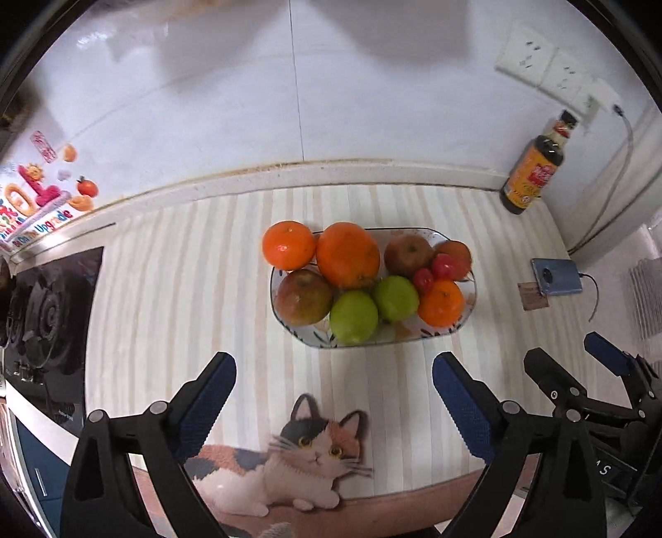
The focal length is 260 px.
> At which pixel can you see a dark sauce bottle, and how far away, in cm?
<531, 176>, 31 cm
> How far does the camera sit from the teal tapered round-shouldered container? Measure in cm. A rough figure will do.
I don't see the teal tapered round-shouldered container anywhere in the frame.
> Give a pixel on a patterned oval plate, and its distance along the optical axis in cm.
<469, 293>, 31 cm
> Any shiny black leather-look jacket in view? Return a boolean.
False
